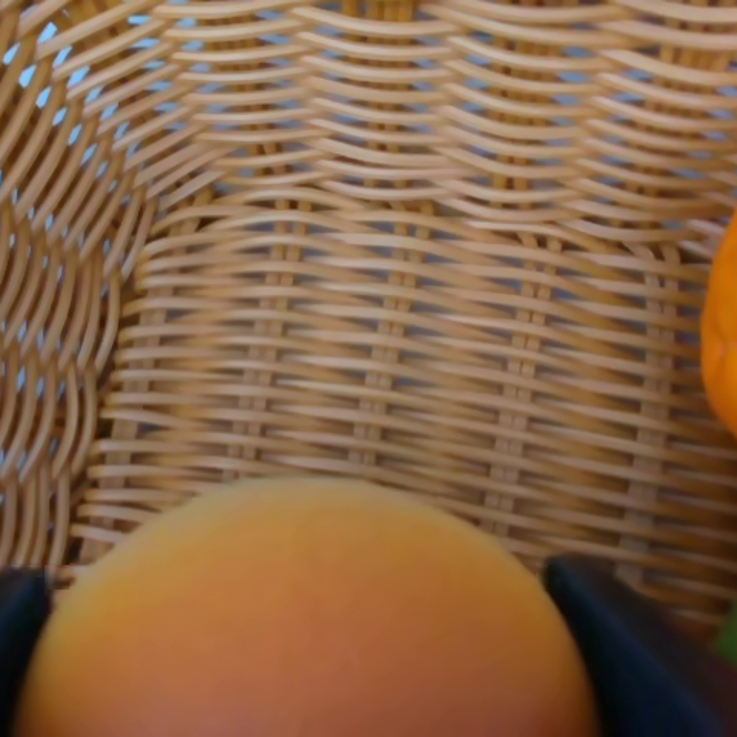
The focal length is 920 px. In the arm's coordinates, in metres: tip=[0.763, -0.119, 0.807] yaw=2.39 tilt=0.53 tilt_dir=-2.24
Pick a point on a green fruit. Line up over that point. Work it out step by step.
Green fruit: at (731, 644)
Where the gripper would land: (302, 613)
Offset right in the picture ≈ 0.080 m
Offset up in the picture ≈ -0.012 m
Picture right, in the arm's axes = (cos(yaw), sin(yaw)) = (cos(2.39), sin(2.39)) = (-0.731, 0.683)
Picture up, in the arm's axes = (-sin(yaw), cos(yaw)) = (-0.683, -0.731)
Move = offset right × picture right + offset up × picture up = 0.080 × (-0.731, 0.683) + (-0.012) × (-0.683, -0.731) = (-0.050, 0.063) m
Goal = tip + move = (0.763, -0.119) + (-0.050, 0.063) = (0.713, -0.056) m
Distance to move = √((-0.050)² + 0.063²) = 0.080 m
Lined up before moving (within 0.02 m)? 0.080 ≥ 0.02, so no
